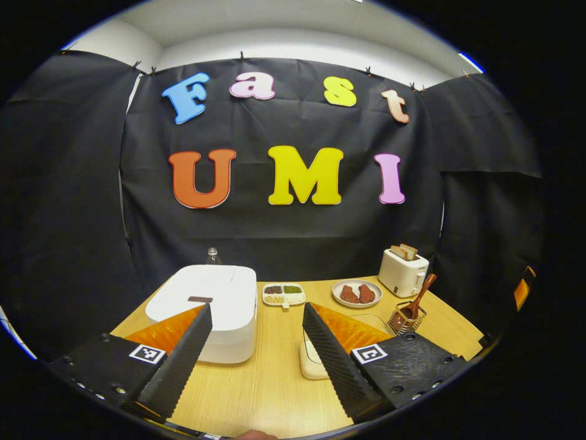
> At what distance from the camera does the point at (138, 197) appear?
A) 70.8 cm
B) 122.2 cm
A
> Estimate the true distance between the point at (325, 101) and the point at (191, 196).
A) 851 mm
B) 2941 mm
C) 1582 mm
A
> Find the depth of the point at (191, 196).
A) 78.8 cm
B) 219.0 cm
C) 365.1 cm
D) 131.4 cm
A
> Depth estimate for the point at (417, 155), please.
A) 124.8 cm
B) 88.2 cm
B
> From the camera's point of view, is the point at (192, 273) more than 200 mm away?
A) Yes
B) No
A
